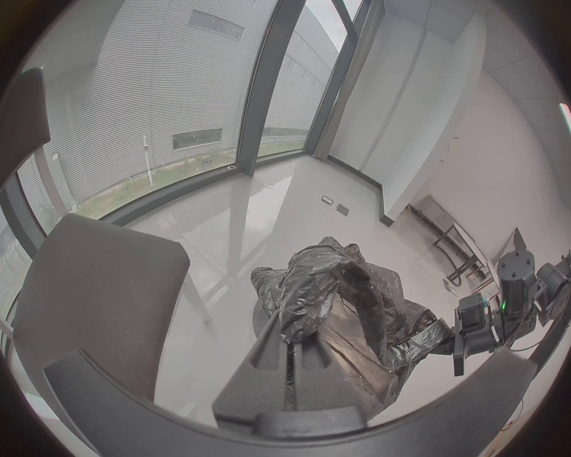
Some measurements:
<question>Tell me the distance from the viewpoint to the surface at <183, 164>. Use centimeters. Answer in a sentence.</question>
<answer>Looking through the camera, the surface at <183, 164> is about 85.9 centimeters away.</answer>
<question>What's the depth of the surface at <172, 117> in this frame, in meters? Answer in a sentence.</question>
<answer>In camera coordinates, the surface at <172, 117> has a depth of 0.610 meters.</answer>
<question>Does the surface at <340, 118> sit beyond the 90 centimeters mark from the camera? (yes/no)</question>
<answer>Yes.</answer>
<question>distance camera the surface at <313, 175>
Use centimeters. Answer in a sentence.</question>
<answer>From where the picture was taken, the surface at <313, 175> is about 177.5 centimeters away.</answer>
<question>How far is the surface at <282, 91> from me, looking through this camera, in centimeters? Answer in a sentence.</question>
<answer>From the lens, the surface at <282, 91> is about 113.7 centimeters away.</answer>
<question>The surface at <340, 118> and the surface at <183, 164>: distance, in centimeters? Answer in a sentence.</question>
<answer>Going straight from the surface at <340, 118> to the surface at <183, 164> covers 224.2 centimeters.</answer>
